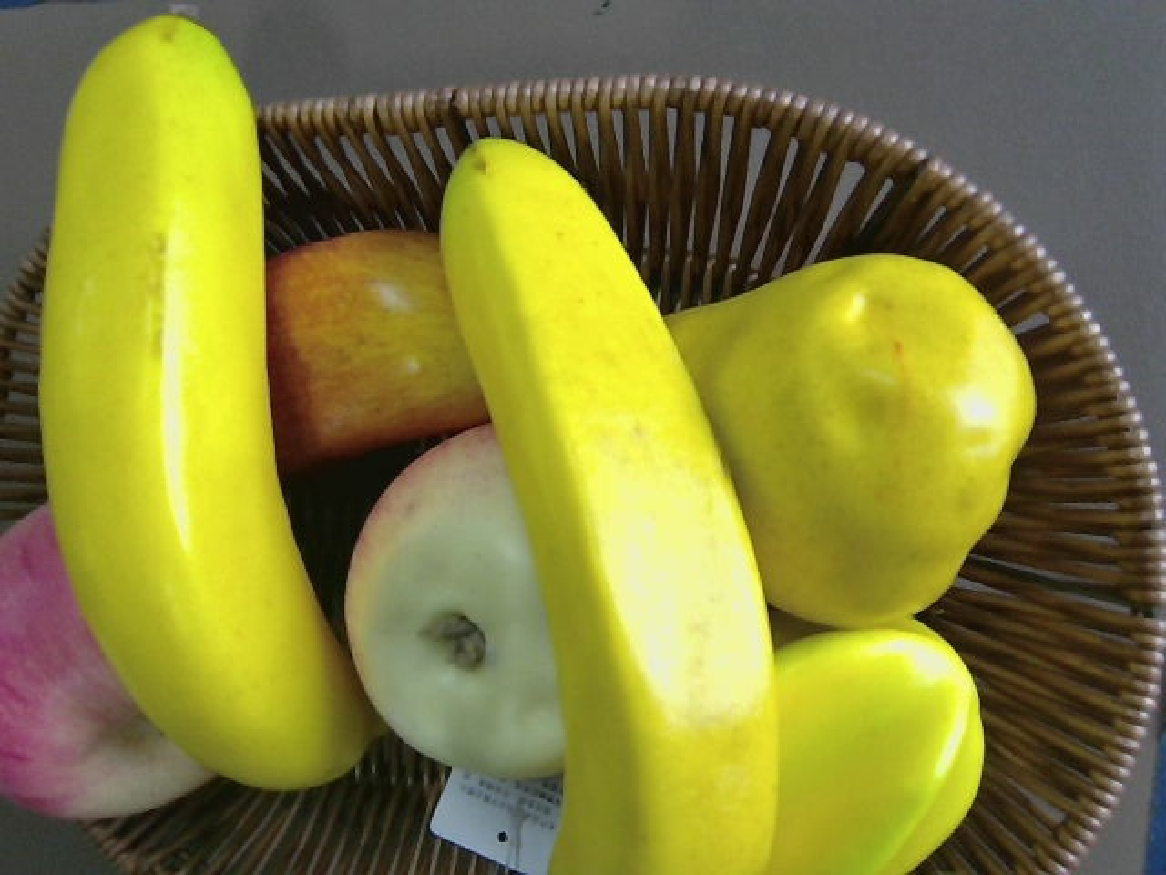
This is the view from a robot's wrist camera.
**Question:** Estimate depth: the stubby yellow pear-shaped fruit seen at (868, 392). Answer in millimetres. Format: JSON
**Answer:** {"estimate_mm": 148}

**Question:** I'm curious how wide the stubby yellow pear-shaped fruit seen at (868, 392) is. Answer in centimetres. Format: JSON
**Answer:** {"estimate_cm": 5.9}

